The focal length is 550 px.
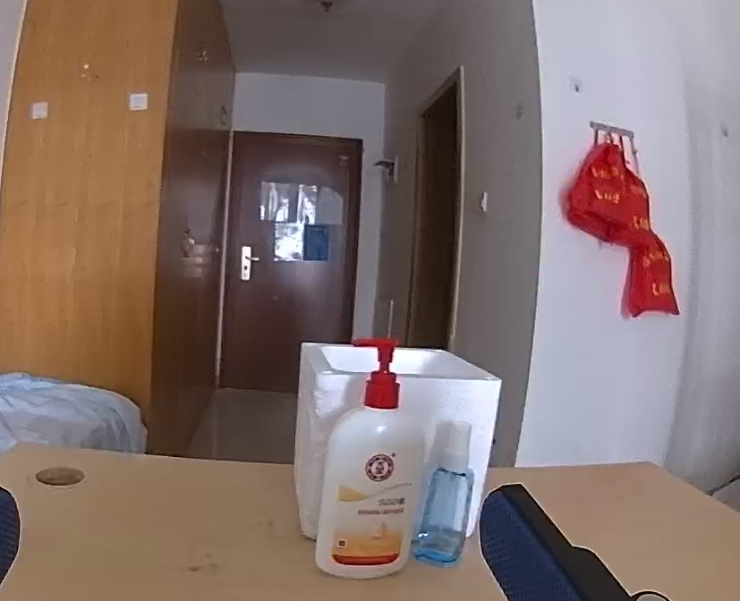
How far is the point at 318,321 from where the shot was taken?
431.1cm

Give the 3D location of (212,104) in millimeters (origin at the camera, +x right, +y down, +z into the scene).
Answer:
(-830, -1099, 2828)

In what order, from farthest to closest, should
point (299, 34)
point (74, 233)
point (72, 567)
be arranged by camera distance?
1. point (299, 34)
2. point (74, 233)
3. point (72, 567)

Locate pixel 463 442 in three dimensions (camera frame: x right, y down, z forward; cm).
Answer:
(8.3, 12.0, 46.2)

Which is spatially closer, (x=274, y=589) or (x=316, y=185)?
(x=274, y=589)

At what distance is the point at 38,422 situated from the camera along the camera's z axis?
4.278 ft

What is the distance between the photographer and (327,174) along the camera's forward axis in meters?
4.252

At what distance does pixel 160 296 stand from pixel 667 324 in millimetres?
1894

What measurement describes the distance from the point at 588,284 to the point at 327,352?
1484 mm

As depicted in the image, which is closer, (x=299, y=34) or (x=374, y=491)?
(x=374, y=491)

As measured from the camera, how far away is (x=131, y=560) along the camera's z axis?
1.278 feet

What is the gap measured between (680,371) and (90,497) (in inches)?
84.30

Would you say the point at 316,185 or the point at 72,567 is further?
the point at 316,185

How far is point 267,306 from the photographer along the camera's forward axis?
422.4 cm

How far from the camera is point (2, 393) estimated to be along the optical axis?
1.454 m

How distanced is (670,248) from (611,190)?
0.434 metres

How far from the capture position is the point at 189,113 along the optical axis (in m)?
2.090

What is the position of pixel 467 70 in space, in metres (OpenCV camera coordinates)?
(0.510, -1.095, 2.475)

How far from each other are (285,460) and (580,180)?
6.484 ft

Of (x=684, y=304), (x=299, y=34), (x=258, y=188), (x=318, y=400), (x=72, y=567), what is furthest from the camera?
(x=258, y=188)

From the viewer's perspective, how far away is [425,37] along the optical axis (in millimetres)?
3152

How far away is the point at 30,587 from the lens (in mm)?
314

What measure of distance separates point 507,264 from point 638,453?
91.5cm
